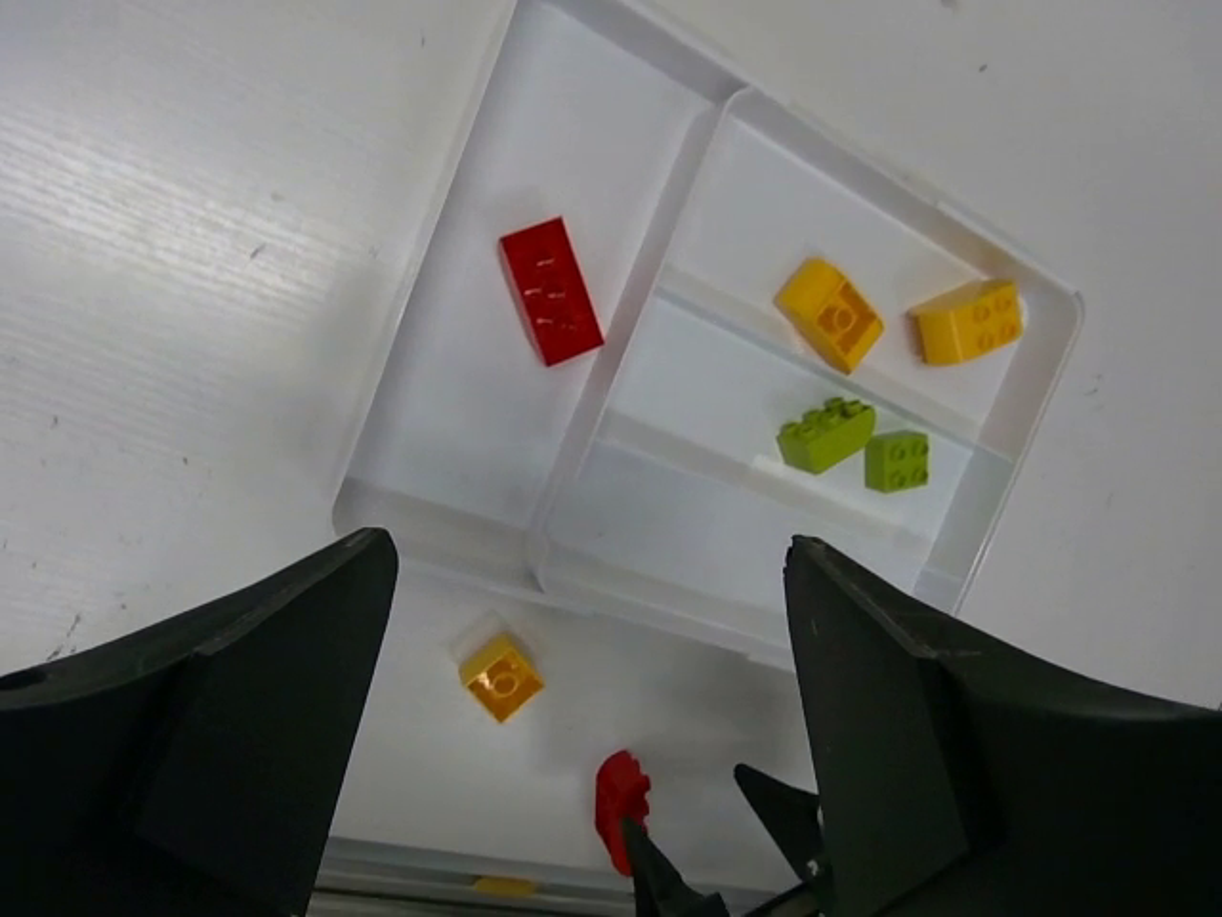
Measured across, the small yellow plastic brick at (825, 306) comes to 39 millimetres.
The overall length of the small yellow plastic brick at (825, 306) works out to 60 millimetres.
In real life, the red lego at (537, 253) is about 62 millimetres long.
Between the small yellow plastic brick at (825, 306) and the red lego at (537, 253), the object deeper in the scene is the small yellow plastic brick.
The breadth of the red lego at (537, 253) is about 34 millimetres.
